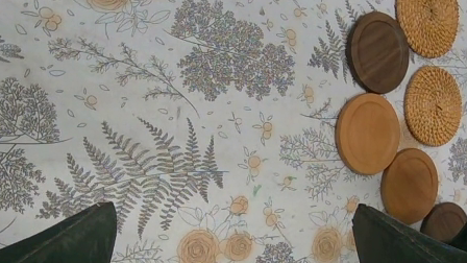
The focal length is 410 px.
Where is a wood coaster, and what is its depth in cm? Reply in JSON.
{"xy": [368, 124], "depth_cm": 44.9}
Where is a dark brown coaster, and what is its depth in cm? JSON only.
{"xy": [447, 218], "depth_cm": 51.7}
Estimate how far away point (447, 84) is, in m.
0.506
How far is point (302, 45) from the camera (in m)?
0.413
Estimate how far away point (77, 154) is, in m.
0.323
